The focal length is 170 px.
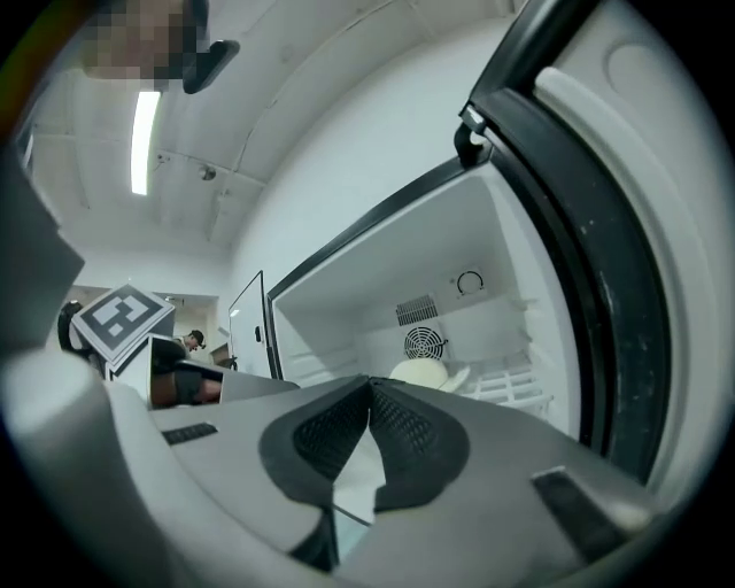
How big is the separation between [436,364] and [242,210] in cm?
294.4

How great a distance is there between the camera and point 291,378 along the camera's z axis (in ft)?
0.892

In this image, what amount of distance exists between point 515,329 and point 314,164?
1.499 metres

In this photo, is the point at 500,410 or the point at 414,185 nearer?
the point at 500,410

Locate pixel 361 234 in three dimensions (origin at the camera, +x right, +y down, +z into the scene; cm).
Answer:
(-0.8, -5.7, 17.0)

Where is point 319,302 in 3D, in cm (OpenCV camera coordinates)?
(-9.5, 2.2, 33.0)

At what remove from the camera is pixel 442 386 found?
18.5 cm

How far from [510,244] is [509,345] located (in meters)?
0.204

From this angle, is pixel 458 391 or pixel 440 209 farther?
pixel 458 391

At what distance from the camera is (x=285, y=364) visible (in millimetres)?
273

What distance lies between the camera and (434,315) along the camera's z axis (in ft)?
1.037

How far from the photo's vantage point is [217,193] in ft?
5.412

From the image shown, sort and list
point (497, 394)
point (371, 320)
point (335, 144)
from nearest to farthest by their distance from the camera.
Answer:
point (497, 394), point (371, 320), point (335, 144)

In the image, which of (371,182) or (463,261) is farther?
(371,182)

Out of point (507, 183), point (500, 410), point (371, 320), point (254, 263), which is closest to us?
point (500, 410)

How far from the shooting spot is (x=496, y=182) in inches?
3.80

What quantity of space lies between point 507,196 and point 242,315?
185.1 cm

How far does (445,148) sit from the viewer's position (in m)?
0.548

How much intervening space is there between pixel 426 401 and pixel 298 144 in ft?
7.143

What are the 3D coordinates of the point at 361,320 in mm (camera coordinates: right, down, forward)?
(-19, 73, 421)

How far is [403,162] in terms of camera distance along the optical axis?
2.165 feet

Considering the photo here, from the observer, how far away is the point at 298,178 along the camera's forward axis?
124.3cm

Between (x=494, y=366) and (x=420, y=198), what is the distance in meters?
0.239
